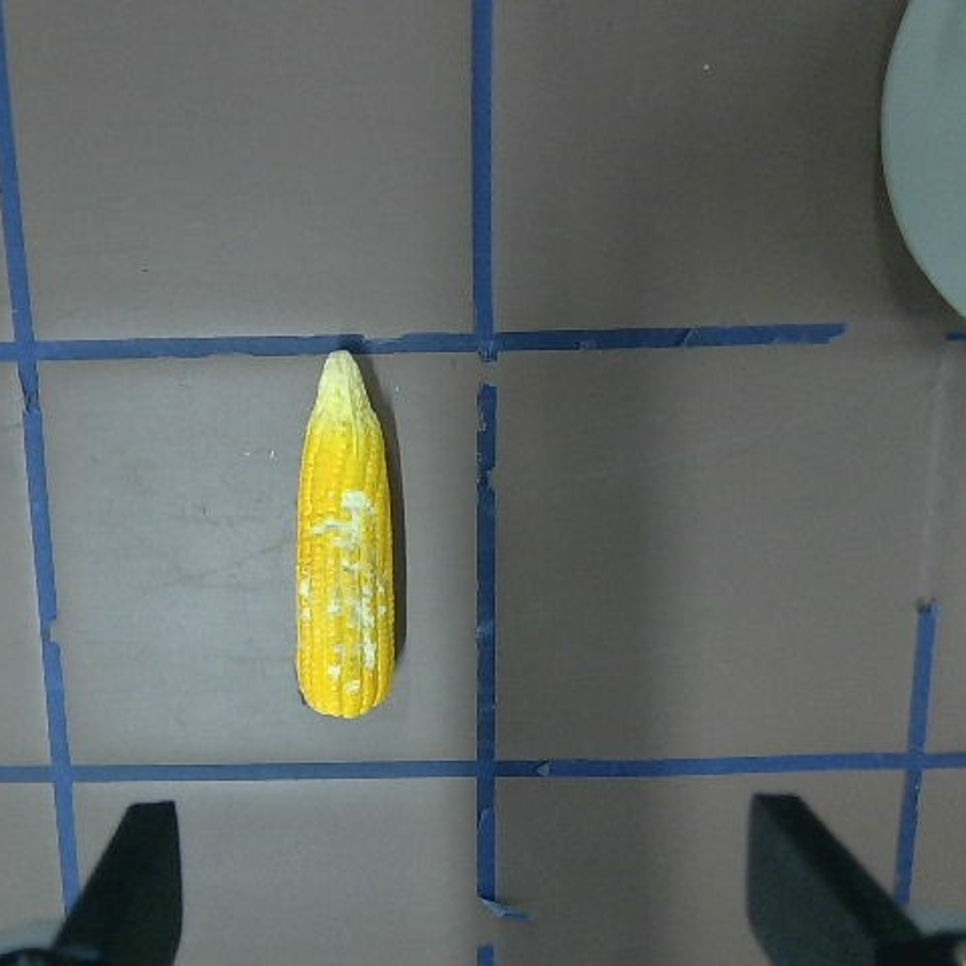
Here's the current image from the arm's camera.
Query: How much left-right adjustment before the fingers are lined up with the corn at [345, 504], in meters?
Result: 0.032 m to the left.
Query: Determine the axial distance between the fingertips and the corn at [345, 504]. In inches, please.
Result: 11.7 in.
